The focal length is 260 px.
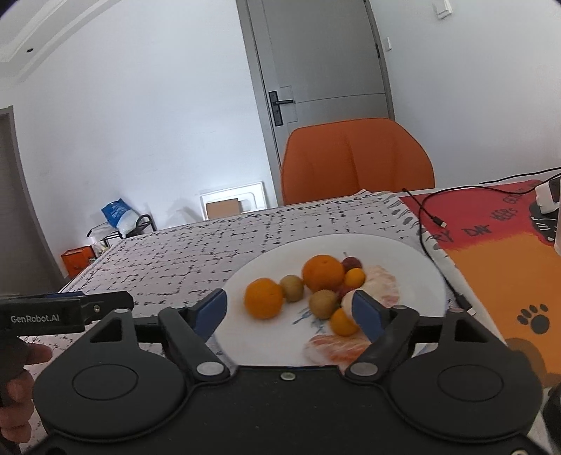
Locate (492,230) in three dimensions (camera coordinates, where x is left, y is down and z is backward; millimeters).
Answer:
(-312, -1, -312)

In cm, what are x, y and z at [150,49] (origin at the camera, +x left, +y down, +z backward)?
(99.0, -130.8, -135.0)

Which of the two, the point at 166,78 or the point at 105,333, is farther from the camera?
the point at 166,78

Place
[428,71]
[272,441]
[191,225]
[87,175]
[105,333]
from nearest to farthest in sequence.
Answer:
[272,441] < [105,333] < [191,225] < [428,71] < [87,175]

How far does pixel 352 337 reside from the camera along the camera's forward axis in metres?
0.189

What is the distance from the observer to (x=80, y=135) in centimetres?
157.6

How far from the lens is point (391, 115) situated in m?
1.536

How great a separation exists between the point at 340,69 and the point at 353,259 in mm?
1607

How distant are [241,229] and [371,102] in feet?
4.844

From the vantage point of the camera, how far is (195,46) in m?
1.367

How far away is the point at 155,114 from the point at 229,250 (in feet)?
5.511

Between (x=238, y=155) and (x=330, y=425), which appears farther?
(x=238, y=155)

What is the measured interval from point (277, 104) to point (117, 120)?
1.239 m

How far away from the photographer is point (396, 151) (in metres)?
0.743

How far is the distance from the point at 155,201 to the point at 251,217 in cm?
162.9

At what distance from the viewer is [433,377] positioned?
4.8cm

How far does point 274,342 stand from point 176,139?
1.788m

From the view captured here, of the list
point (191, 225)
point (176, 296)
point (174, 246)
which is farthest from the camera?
point (191, 225)

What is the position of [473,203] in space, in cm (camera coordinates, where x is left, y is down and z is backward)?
(-35.3, -5.2, -40.6)

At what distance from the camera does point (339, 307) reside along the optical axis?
22.2 centimetres

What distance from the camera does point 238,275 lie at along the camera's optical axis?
0.883 ft

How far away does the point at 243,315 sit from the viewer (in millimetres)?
235
